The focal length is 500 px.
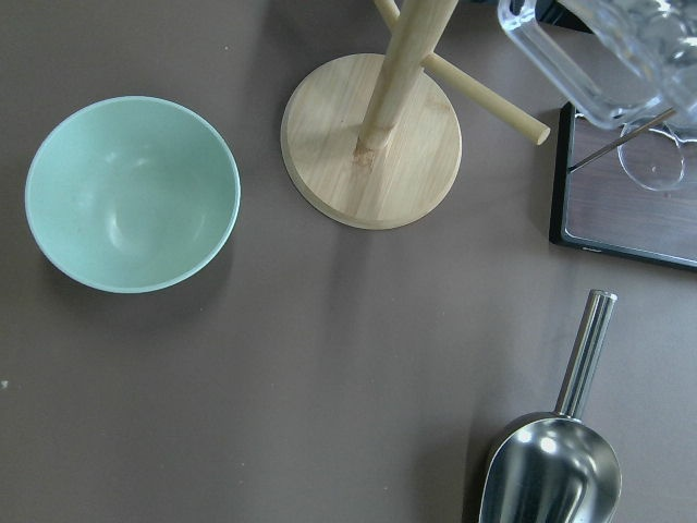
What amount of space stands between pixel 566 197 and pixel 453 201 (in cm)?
9.5

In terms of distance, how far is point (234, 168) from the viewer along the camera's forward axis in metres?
0.34

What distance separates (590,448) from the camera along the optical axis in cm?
35.6

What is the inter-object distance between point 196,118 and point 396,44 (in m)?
0.15

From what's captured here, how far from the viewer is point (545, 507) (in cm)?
35.5

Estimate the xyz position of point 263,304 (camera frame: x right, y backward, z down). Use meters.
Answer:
(-0.066, -0.383, 0.034)

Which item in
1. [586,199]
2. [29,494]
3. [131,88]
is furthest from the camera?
[586,199]

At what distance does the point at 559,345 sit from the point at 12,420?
1.344 feet

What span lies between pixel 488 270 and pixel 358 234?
0.363 ft

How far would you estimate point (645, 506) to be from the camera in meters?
0.40

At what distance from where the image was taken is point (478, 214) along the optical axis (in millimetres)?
421

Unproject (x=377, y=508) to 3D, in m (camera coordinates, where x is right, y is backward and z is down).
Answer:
(0.020, -0.367, 0.181)

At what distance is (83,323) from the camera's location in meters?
0.36

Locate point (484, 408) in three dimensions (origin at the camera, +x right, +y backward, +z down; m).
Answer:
(0.104, -0.392, 0.115)

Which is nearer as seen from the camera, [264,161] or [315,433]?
[315,433]

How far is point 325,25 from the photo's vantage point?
0.43 metres

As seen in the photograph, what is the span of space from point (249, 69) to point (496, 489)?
0.38 meters

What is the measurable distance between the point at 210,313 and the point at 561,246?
0.29 m

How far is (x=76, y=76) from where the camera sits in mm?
395

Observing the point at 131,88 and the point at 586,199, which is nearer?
the point at 131,88

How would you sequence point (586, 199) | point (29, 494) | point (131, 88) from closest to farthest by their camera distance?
point (29, 494), point (131, 88), point (586, 199)

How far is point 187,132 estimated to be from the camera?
0.35 m

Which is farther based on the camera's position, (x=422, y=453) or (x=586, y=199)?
(x=586, y=199)
